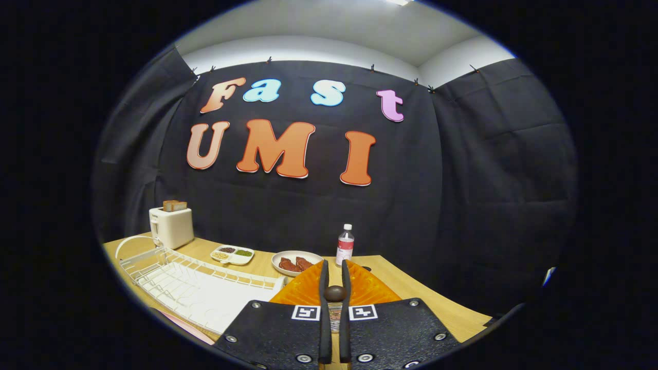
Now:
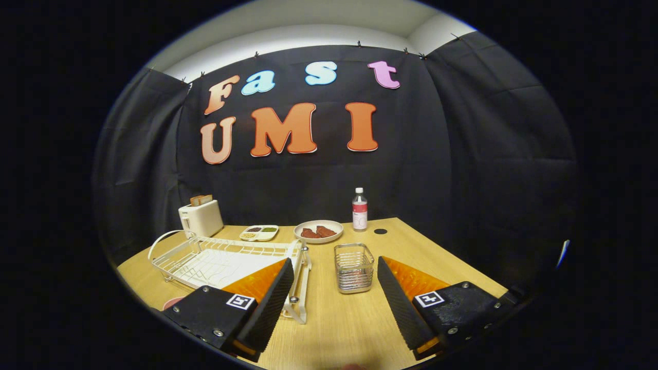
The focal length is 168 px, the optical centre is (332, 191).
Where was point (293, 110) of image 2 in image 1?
[291, 128]
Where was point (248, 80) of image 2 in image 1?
[253, 85]
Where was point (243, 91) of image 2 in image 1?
[245, 97]
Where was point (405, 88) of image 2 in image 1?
[408, 122]
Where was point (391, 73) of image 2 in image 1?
[398, 104]
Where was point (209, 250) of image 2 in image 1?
[177, 264]
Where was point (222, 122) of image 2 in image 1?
[215, 125]
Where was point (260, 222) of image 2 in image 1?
[235, 243]
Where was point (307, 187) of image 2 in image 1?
[289, 213]
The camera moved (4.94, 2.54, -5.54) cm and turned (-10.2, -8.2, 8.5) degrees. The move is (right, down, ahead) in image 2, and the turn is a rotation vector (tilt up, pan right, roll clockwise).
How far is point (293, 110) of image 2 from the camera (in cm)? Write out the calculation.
In image 1: (291, 128)
Lens distortion: too large to triangulate
Estimated depth ≈ 77.9 cm
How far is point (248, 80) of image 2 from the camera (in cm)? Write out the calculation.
In image 1: (253, 85)
Lens distortion: too large to triangulate
Estimated depth ≈ 74.7 cm
